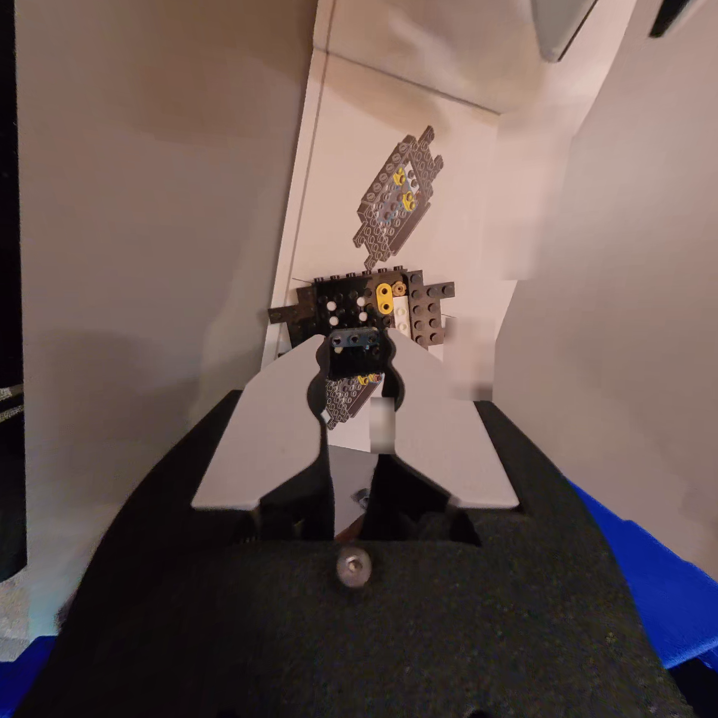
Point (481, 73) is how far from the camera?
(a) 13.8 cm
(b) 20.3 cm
a
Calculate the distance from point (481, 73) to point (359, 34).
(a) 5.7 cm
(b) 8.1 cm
a
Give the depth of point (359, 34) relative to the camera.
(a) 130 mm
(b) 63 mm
a
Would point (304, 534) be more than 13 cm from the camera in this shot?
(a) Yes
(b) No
a
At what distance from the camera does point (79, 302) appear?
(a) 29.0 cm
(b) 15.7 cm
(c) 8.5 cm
b
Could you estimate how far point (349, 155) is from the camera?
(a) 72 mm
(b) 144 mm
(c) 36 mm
b
